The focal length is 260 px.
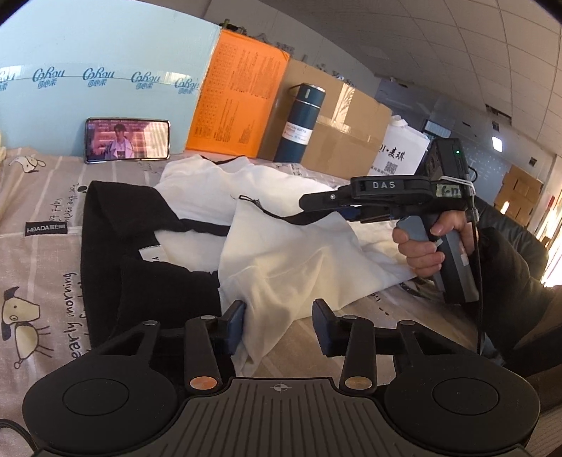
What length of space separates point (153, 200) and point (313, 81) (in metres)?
0.544

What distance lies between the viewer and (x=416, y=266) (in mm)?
261

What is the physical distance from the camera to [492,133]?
415.4 centimetres

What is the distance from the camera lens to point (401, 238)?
26.6cm

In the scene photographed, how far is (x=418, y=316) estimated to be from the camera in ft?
0.784

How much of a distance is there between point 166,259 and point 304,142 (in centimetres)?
49.5

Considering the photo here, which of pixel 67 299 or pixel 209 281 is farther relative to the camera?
pixel 209 281

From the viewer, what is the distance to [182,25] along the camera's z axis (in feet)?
1.108

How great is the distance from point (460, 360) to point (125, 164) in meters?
0.430

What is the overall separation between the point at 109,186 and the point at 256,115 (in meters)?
0.443

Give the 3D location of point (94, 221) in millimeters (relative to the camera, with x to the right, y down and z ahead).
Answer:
(-166, -8, 194)

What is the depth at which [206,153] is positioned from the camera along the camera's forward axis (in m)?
0.566

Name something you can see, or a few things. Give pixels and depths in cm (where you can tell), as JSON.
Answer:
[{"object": "phone", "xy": [126, 140], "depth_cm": 37.0}, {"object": "orange box", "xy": [238, 100], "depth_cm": 54.9}, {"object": "white cloth", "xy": [281, 267]}, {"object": "patterned sheet", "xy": [40, 252]}, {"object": "pale blue box", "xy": [104, 50], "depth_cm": 26.8}, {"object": "dark blue bottle", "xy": [299, 121], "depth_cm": 57.9}]

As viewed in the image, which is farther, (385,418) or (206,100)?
(206,100)

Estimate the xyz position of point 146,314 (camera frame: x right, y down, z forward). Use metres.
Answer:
(-0.083, 0.052, 0.142)

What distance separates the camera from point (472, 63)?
7.554ft

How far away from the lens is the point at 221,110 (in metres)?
0.543

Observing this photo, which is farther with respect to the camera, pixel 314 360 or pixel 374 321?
pixel 374 321
